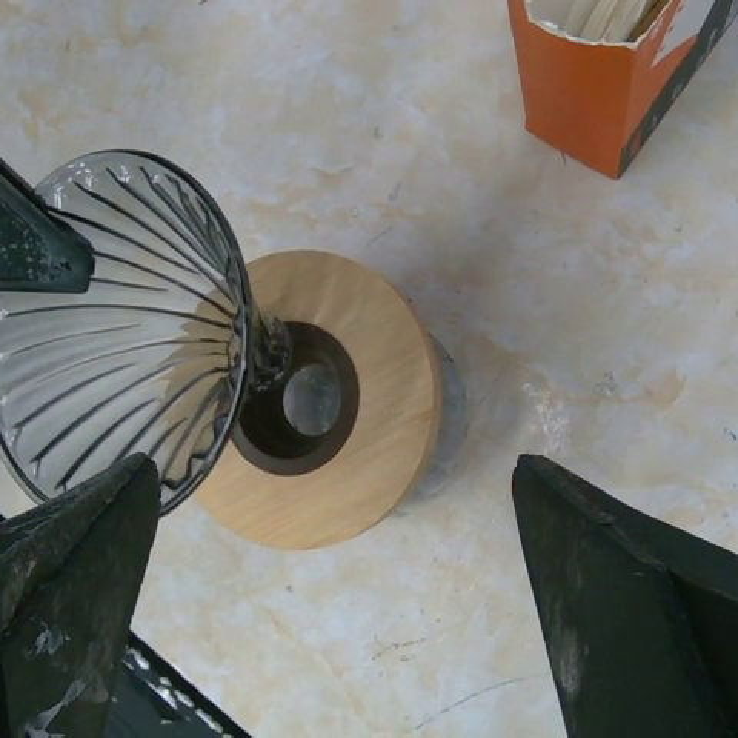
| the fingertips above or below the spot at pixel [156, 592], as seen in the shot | above |
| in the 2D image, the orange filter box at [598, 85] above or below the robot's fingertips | above |
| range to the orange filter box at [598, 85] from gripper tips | 7.1 inches |
